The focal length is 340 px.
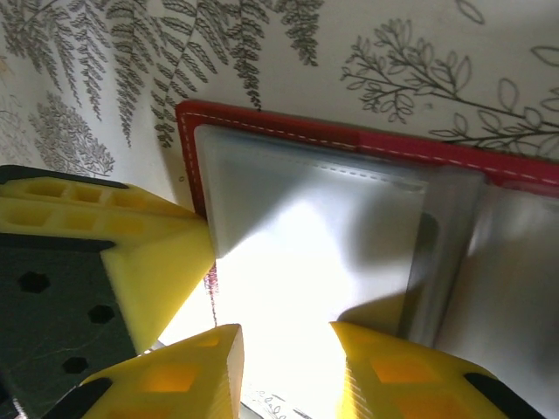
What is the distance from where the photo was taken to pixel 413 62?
0.063 meters

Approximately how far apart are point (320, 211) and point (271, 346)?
2.65 inches

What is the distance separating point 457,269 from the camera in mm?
71

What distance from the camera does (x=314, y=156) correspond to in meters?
0.073

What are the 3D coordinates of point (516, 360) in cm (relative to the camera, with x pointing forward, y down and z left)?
(7.2, 3.2, -5.0)

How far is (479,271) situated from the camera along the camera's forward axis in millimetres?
70

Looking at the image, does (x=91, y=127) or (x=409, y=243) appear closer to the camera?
(x=409, y=243)

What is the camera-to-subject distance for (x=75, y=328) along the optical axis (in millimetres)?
87

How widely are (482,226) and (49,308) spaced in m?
0.100

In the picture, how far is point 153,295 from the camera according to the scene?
0.312 feet

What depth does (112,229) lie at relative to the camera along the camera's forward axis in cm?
9.4

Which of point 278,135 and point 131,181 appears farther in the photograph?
point 131,181

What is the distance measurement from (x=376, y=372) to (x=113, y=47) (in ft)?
0.392

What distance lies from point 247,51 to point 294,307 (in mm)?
71

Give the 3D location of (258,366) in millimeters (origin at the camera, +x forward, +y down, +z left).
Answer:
(140, 65, 10)

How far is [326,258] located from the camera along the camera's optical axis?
0.084 meters

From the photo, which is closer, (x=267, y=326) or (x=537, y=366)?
(x=537, y=366)
